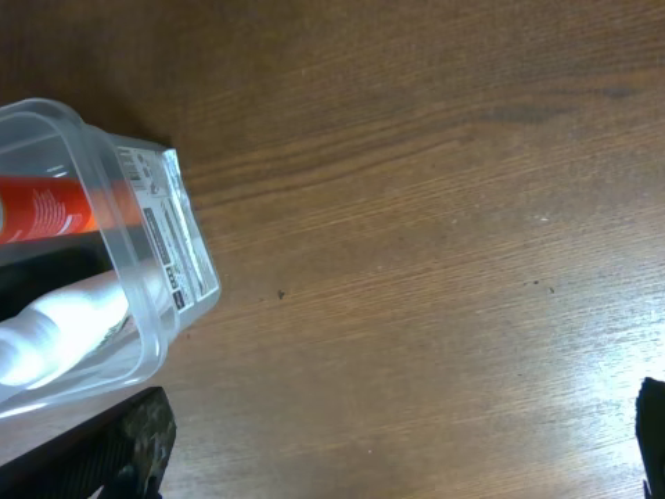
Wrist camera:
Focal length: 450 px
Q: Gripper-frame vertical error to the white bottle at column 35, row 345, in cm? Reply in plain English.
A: It's 4.7 centimeters down in the gripper's frame.
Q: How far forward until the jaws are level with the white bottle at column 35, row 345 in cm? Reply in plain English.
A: Something like 8.4 centimeters.
